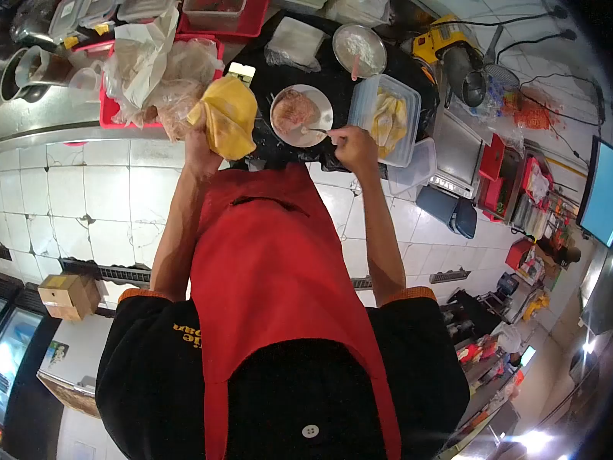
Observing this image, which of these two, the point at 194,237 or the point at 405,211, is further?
the point at 405,211

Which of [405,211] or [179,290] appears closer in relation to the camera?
[179,290]

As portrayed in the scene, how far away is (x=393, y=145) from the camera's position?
61.4 centimetres

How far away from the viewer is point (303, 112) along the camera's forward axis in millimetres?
575

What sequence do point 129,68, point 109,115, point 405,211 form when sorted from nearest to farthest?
point 129,68 < point 109,115 < point 405,211

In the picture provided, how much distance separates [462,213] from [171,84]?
196.7 cm

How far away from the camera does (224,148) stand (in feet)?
1.219

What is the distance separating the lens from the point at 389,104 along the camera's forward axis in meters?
0.540

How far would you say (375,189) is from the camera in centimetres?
44.7

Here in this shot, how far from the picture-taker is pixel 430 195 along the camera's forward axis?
6.833ft

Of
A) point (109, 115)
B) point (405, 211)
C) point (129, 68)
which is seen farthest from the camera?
point (405, 211)

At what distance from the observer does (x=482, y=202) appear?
1598 mm

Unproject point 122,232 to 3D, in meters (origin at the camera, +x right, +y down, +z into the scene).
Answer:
(-1.282, 0.013, 1.293)

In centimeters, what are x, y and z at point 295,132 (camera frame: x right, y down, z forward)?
(-2.5, -27.3, 62.1)

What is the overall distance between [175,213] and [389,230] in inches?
16.07

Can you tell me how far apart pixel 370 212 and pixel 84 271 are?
2.054 m

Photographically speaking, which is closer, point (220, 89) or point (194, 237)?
point (220, 89)

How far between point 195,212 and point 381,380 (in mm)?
388

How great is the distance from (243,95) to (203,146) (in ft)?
0.392

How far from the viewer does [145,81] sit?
320 millimetres

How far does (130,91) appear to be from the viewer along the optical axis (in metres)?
0.323

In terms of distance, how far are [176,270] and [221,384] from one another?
0.279 meters

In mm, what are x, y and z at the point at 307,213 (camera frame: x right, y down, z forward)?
(1, -32, 476)
